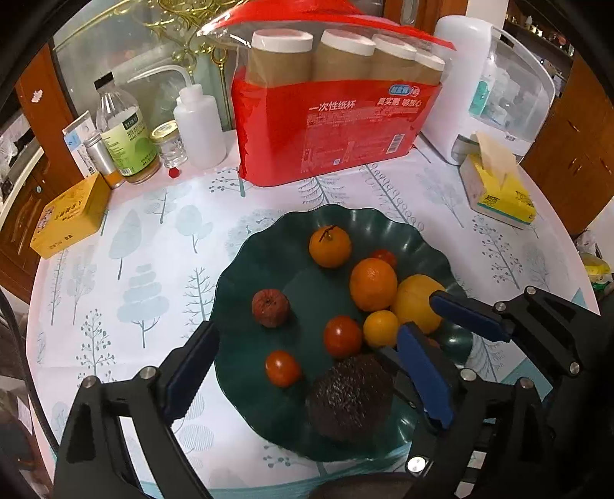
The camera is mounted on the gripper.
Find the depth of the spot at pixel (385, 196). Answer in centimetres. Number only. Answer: 29.5
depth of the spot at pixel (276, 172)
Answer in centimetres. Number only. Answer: 27.0
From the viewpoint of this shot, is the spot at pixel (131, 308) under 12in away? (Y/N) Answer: Y
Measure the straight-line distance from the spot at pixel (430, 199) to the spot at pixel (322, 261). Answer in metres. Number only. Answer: 0.202
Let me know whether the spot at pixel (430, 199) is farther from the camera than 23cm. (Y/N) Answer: Y
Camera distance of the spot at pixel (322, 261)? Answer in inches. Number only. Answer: 8.6
